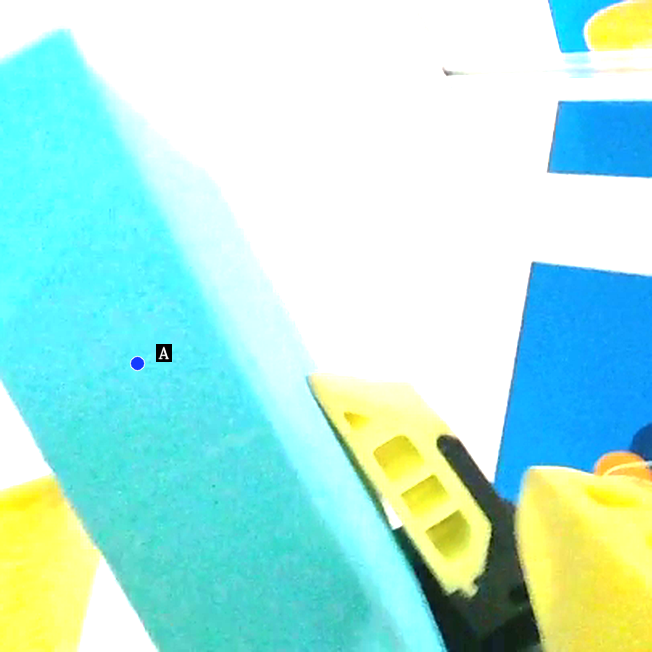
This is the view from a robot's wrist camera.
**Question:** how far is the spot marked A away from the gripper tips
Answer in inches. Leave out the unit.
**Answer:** 1.4

